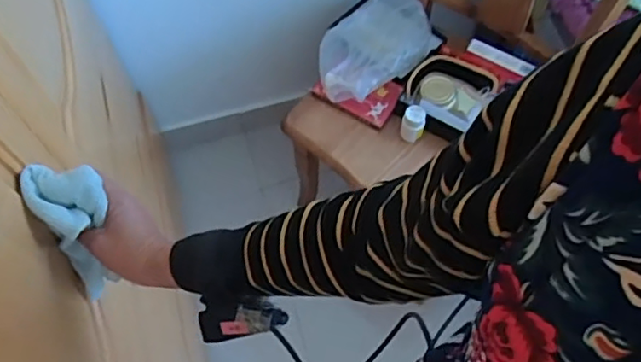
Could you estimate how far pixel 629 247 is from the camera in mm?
201

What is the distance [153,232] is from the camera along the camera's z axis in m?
0.55

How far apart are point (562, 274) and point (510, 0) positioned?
1.00 metres

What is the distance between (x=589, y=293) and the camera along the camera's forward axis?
0.699 feet

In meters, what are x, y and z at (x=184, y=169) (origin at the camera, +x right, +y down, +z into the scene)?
(-0.359, -0.030, 1.609)

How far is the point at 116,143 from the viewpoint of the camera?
1.28 m

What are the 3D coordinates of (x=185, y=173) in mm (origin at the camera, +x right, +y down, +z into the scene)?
(-357, -19, 1611)

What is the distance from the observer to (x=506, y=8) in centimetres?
113.5

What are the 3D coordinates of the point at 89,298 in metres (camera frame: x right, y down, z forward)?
(-0.241, 0.123, 0.637)

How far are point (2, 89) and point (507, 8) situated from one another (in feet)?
2.94

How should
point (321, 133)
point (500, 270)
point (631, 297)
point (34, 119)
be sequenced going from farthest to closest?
point (321, 133), point (34, 119), point (500, 270), point (631, 297)

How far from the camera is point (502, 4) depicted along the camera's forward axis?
1.13 metres

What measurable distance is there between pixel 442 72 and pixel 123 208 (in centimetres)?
75.4

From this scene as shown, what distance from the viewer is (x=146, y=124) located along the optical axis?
54.35 inches

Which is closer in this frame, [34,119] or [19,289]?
[19,289]

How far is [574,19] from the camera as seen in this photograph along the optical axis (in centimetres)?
112.9

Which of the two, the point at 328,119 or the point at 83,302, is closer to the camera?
the point at 83,302

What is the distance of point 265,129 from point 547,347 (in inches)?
55.47

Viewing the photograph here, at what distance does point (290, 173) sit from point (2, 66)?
3.021 feet

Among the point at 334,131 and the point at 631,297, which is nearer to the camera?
the point at 631,297

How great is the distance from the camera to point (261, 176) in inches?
57.91

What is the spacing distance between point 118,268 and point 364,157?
2.083 feet

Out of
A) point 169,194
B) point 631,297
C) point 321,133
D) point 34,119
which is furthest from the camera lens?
point 169,194
